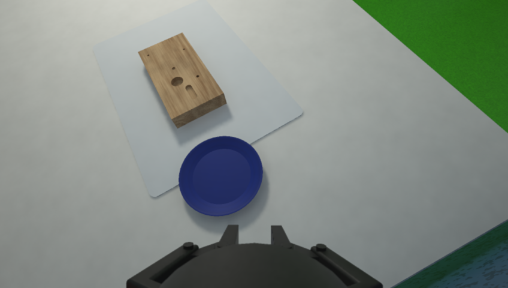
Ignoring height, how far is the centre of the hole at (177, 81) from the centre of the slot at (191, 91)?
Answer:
4.3 centimetres.
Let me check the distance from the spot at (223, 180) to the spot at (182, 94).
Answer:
18.7 centimetres.
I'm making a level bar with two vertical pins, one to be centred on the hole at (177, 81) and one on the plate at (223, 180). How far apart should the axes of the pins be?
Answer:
21.2 centimetres.
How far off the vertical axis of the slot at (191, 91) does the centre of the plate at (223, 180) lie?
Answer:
17.3 centimetres.
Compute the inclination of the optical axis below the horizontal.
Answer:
61°.
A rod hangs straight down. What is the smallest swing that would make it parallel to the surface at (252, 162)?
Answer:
63°.
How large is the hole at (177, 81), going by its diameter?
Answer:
2.5 centimetres.
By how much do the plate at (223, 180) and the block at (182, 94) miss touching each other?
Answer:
6.2 centimetres.
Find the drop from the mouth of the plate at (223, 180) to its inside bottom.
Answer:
1.0 centimetres.
